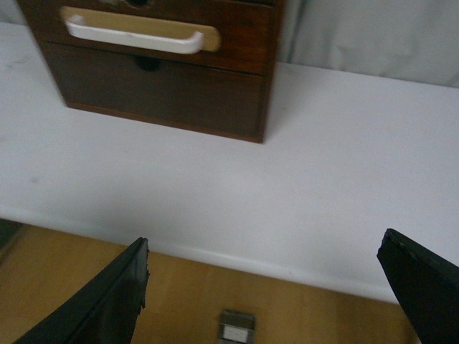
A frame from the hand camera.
(1) Which way should you move, and how far in each direction, so you point directly at the handle at 133,34 (centimeters)?
Solution: left by 12.0 centimeters, up by 4.7 centimeters
(2) Depth to the handle at 133,34, please. [centimeters]
Solution: about 32.6 centimeters
